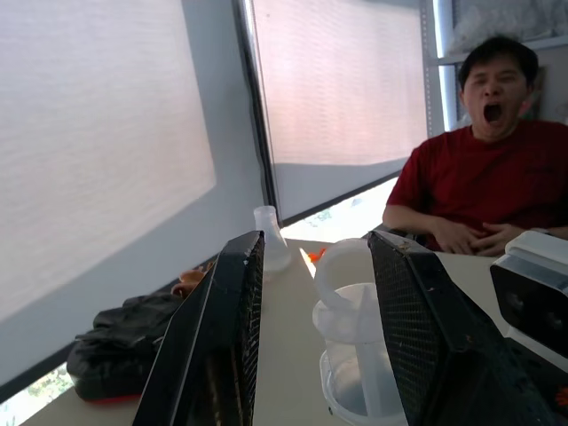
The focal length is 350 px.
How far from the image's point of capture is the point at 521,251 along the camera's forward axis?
16.5cm

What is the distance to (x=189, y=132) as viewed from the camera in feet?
3.096

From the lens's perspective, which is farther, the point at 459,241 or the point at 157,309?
the point at 459,241

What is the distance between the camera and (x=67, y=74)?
27.69 inches

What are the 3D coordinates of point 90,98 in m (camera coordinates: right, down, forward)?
(-0.407, -0.250, 0.742)

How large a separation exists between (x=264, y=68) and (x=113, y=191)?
611 millimetres

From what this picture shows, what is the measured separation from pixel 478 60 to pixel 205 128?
773mm

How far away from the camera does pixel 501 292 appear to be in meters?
0.173

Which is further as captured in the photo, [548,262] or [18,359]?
[18,359]

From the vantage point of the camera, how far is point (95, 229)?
29.93 inches

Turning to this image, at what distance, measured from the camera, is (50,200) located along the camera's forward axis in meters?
0.688

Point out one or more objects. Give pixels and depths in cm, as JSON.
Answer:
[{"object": "person", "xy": [478, 177], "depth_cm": 101.0}]

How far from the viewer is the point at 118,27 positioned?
776 millimetres

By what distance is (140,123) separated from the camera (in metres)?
0.834

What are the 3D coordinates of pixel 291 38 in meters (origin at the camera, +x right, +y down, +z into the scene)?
(0.030, -0.586, 1.158)

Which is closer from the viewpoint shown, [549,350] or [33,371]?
[549,350]

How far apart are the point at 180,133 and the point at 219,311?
92.7 cm

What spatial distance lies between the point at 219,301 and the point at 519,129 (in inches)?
45.53
